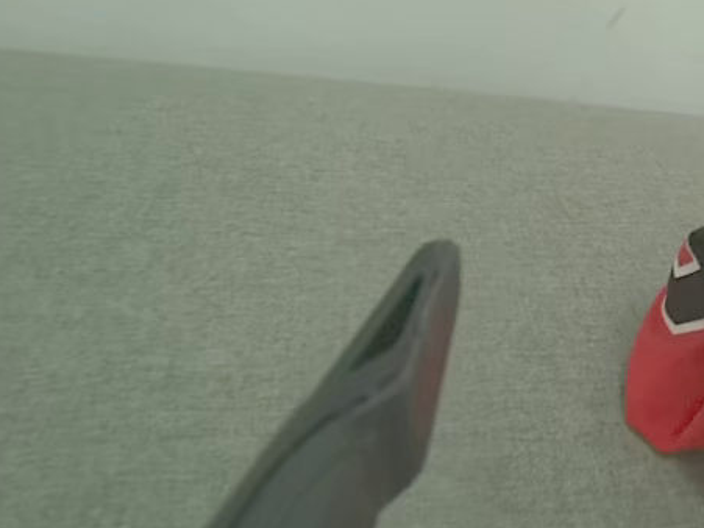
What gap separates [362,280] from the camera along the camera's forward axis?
25.6cm

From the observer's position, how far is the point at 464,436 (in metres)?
0.207

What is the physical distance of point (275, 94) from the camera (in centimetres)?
36.7

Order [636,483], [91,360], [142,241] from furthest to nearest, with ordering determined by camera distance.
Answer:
[142,241] > [91,360] > [636,483]

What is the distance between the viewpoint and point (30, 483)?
19.8cm

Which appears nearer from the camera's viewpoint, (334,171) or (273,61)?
(334,171)

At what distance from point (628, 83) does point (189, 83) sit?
0.330 meters

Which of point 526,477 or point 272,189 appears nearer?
point 526,477

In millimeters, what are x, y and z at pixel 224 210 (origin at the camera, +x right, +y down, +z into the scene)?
(-41, -19, 284)

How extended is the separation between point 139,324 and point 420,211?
0.336ft

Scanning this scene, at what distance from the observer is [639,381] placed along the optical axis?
21.0 centimetres

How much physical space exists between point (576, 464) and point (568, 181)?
0.502 feet

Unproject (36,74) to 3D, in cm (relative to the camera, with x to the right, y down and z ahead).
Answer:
(-12.7, -8.0, 36.4)

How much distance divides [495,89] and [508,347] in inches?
14.09

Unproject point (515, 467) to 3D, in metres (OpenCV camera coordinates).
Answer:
(0.042, 0.054, 0.199)

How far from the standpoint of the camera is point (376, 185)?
30.2 centimetres

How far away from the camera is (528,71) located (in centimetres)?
54.2

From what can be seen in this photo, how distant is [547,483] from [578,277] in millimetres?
91

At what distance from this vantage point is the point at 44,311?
240 mm

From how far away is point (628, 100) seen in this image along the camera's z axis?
552 mm

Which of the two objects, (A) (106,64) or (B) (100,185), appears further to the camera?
(A) (106,64)

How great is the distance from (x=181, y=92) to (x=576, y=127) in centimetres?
18.2

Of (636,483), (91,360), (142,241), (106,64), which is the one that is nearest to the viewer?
(636,483)
